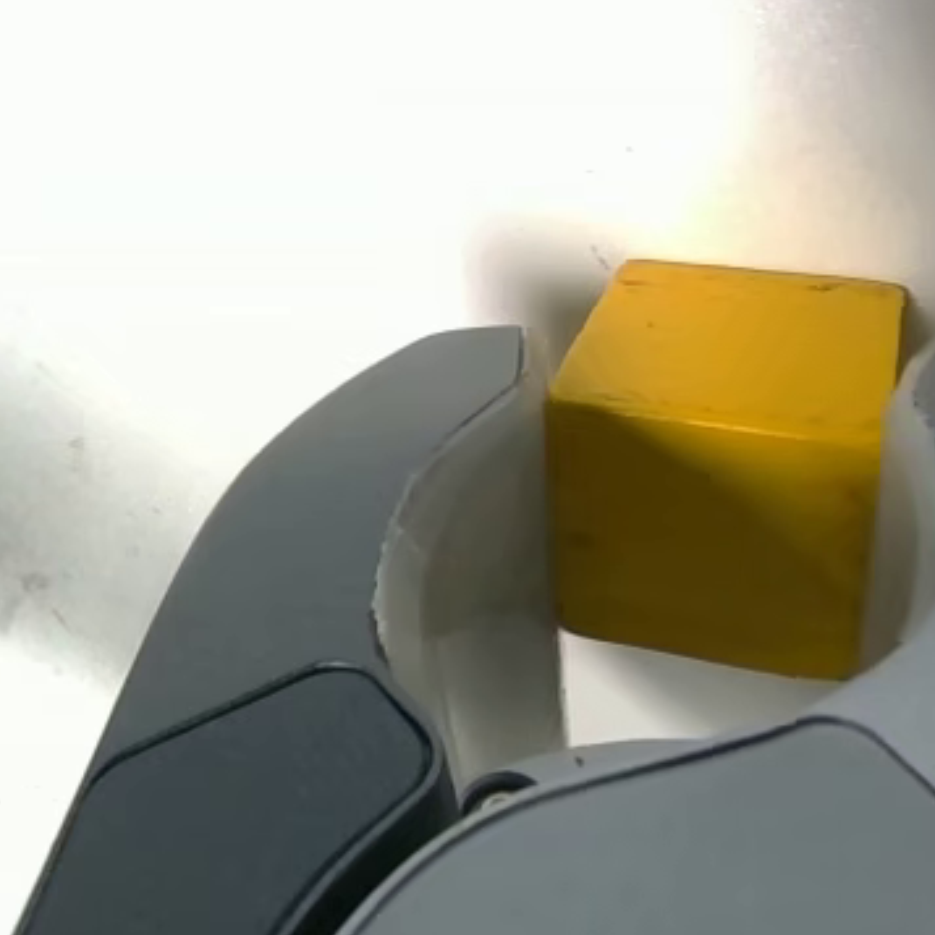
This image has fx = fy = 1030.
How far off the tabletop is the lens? roughly 13.5 cm
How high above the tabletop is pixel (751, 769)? roughly 9.7 cm
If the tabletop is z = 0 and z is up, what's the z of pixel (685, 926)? roughly 10.7 cm
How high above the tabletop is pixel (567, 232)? roughly 0.0 cm
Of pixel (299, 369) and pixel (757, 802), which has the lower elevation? pixel (299, 369)
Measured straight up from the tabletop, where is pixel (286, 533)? roughly 8.0 cm
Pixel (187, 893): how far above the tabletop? roughly 11.1 cm
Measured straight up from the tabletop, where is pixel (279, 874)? roughly 10.8 cm
